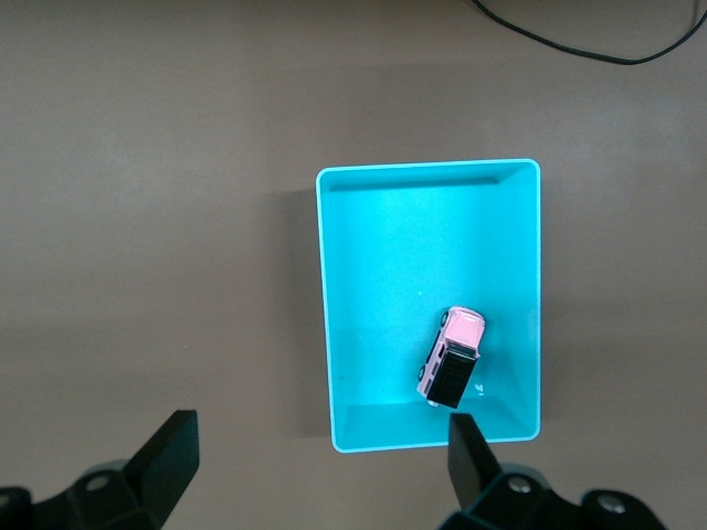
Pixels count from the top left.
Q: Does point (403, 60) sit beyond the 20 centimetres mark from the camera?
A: yes
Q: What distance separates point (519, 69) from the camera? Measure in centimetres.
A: ~53.5 centimetres
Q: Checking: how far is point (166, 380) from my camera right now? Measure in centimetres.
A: ~55.8 centimetres
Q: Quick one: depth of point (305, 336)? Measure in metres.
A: ~0.557 metres
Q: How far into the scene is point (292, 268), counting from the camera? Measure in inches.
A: ~21.6 inches
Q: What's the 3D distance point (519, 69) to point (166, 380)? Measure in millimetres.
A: ~606 millimetres
